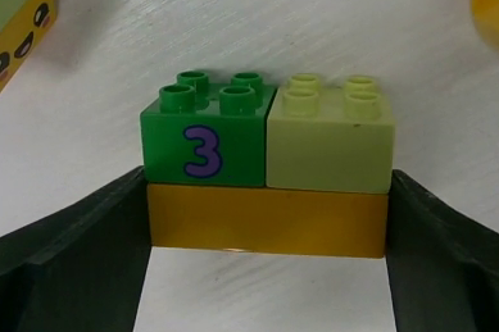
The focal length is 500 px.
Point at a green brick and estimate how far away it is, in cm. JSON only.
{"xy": [203, 127], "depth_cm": 12.7}
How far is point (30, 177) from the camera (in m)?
0.169
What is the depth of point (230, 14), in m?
0.146
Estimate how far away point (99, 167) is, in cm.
16.5
